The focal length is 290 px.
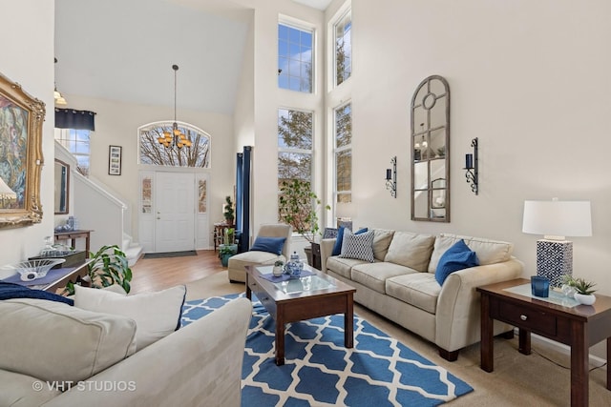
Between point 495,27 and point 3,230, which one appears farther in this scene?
point 495,27

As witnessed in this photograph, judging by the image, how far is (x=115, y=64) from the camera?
5996mm

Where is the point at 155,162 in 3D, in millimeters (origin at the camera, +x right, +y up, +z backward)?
(-3683, 1005, -7039)

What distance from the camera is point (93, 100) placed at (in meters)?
6.41

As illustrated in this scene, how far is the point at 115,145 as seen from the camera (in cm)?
656

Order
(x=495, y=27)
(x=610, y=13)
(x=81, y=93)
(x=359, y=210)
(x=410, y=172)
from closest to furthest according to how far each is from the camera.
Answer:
1. (x=610, y=13)
2. (x=495, y=27)
3. (x=410, y=172)
4. (x=359, y=210)
5. (x=81, y=93)

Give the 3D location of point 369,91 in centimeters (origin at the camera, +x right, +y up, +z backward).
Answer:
(102, 178, -454)

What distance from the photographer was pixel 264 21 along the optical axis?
5.33 m

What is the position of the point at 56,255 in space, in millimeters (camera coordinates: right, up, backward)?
(-2263, -478, -2615)

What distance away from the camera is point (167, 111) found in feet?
23.2

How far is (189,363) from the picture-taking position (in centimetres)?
95

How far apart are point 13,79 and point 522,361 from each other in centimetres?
454

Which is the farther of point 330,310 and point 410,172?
point 410,172

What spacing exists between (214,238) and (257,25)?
486 centimetres

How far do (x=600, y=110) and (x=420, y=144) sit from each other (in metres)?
1.68

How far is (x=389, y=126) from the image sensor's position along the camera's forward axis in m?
4.12

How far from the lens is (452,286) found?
2.11 m

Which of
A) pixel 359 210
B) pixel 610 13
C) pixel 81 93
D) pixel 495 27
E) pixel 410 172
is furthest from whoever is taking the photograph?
pixel 81 93

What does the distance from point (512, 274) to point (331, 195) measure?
3.70 m

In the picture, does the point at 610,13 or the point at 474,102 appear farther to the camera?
the point at 474,102

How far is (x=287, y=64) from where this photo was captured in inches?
226

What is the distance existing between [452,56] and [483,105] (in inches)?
28.9

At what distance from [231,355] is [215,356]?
5.0 inches
